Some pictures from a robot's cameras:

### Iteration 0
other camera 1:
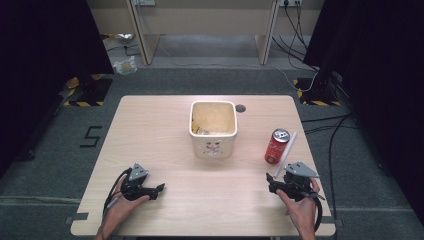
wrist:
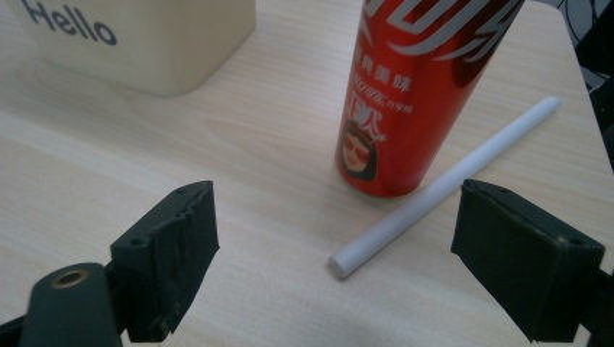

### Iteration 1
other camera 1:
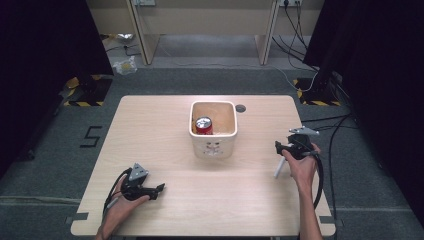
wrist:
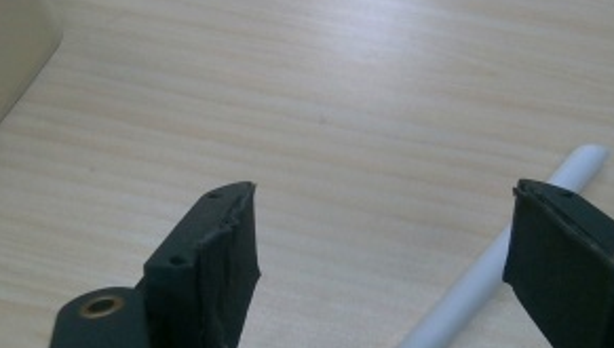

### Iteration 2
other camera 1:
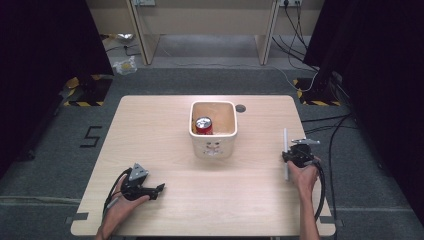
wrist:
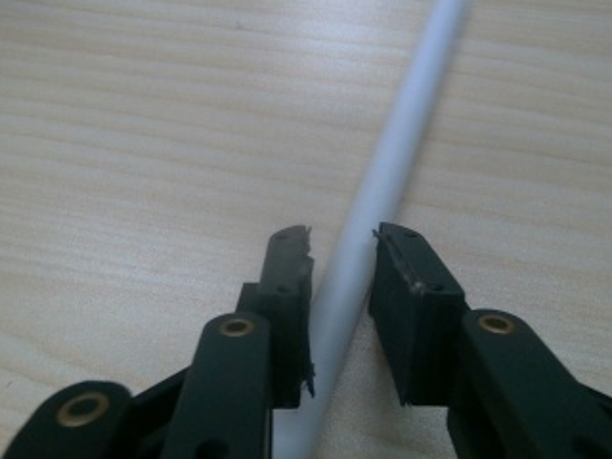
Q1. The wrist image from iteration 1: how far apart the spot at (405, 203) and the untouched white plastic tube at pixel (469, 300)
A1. ~4.7 cm

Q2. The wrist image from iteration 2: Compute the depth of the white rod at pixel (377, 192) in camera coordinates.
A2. ~12.4 cm

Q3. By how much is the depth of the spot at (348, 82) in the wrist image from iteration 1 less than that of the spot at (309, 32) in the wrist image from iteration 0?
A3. 7.8 cm

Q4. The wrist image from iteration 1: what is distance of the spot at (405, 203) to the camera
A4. ~18.8 cm

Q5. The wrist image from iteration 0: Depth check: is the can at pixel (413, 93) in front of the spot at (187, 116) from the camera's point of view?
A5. Yes

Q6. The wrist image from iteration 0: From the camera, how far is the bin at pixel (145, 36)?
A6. ~19.6 cm

